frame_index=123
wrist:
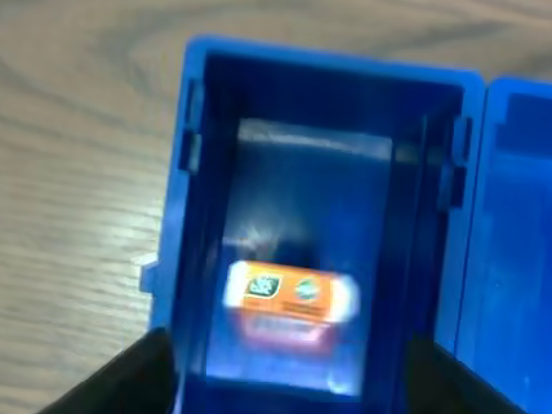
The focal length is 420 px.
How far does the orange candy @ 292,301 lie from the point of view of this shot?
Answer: ~0.180 m
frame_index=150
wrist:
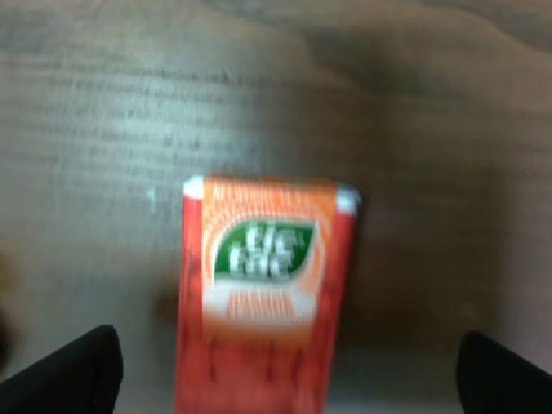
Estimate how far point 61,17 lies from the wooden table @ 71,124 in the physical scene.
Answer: ~0.026 m
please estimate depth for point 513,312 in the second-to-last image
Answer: ~0.216 m
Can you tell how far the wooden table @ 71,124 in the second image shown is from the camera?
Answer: ~0.108 m
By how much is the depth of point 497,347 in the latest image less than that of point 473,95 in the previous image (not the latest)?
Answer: 0.058 m
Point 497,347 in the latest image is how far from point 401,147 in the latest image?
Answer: ~0.053 m
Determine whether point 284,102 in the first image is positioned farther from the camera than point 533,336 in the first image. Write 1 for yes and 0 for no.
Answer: 0
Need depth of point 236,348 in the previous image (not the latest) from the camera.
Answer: ~0.214 m
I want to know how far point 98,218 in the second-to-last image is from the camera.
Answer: ~0.222 m
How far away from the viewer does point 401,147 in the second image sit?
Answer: ~0.110 m
